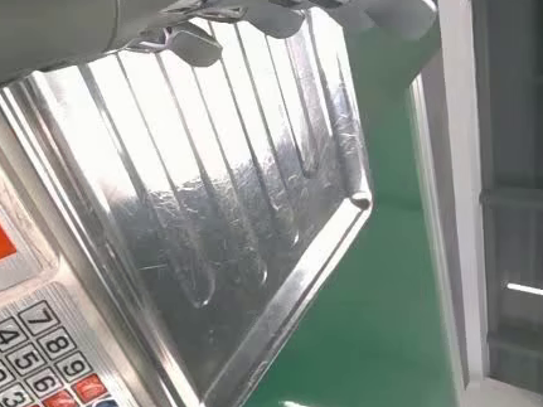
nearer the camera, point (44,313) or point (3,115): point (3,115)
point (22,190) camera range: 19.0 centimetres
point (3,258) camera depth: 19.5 centimetres
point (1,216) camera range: 18.8 centimetres
